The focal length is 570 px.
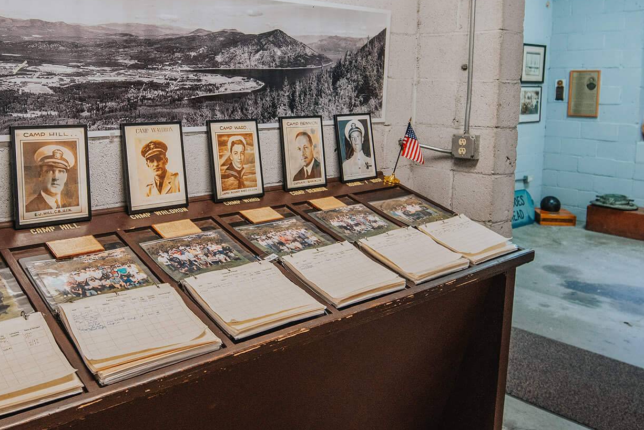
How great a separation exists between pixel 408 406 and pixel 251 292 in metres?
1.00

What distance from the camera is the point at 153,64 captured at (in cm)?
175

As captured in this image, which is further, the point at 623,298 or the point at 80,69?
the point at 623,298

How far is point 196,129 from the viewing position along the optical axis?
1.91 m

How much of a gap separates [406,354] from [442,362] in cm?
25

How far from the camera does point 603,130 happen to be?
6759 millimetres

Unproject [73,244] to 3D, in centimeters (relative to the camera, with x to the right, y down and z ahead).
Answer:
(-65, 8, 144)

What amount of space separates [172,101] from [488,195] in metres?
1.56

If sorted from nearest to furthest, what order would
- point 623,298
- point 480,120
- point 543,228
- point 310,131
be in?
point 310,131 < point 480,120 < point 623,298 < point 543,228

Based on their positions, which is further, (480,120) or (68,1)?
(480,120)

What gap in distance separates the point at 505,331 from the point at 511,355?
1.48 metres

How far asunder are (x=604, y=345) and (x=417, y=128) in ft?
6.36

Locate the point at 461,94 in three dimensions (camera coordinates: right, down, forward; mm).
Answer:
(625, -566, 2692)

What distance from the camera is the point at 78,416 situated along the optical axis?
3.38 ft

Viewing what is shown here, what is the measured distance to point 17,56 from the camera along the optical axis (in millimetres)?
1454

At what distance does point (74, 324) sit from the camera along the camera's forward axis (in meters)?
1.16

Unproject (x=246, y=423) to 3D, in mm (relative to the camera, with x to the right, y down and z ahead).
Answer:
(-211, 540, 1570)

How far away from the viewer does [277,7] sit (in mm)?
2071

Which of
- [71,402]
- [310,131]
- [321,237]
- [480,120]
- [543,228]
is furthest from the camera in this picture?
[543,228]

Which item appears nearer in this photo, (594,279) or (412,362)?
(412,362)

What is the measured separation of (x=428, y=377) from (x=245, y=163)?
100 cm

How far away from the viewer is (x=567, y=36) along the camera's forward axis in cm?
682

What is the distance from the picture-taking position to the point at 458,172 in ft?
9.17
